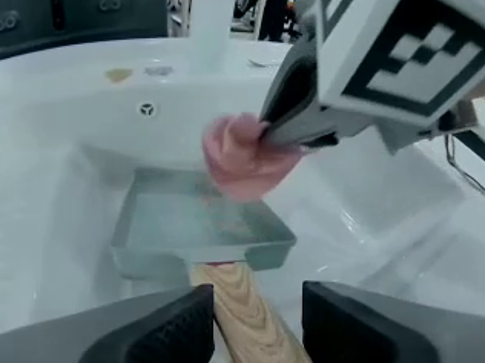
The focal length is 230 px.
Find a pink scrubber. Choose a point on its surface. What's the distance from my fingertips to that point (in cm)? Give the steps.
Where the fingertips would meet: pixel (275, 278), depth ≈ 11.0 cm
Pink scrubber: pixel (244, 166), depth ≈ 19.8 cm
Ahead = object depth - fingertip depth = 19.8 - 11.0 = 8.8 cm
Right of the fingertips ≈ -2.1 cm
Down from the fingertips ≈ -5.9 cm
Total distance = sqrt(ahead^2 + right^2 + down^2) = sqrt(8.8^2 + (-2.1)^2 + (-5.9)^2) = 10.8 cm
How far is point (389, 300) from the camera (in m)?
0.070
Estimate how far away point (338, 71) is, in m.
0.079
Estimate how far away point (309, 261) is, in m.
0.269
